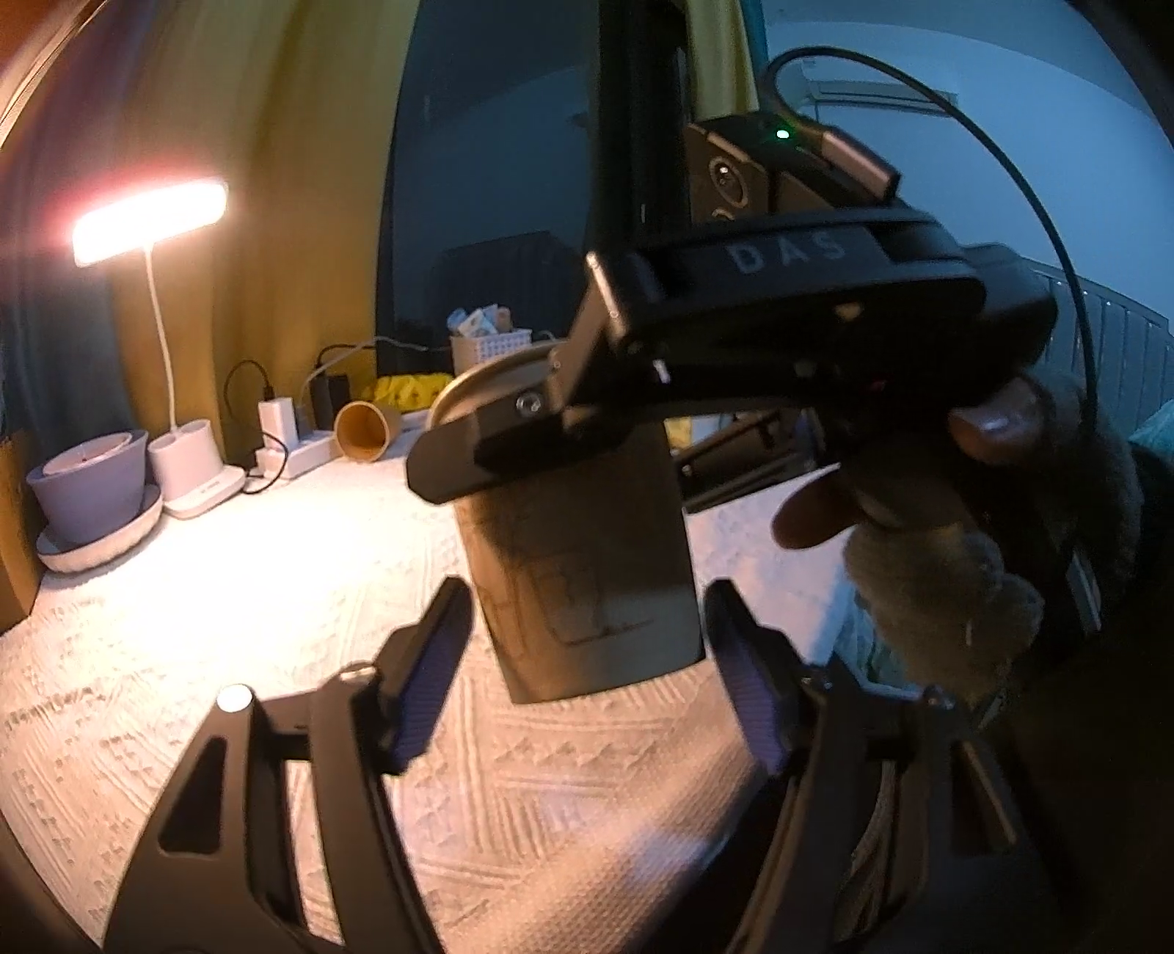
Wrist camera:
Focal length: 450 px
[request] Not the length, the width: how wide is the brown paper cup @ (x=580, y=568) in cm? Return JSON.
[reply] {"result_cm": 5.1}
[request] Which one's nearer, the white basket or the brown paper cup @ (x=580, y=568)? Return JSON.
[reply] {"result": "brown paper cup"}
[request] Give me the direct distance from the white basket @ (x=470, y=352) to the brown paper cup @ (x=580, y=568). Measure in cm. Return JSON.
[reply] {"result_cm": 58.0}
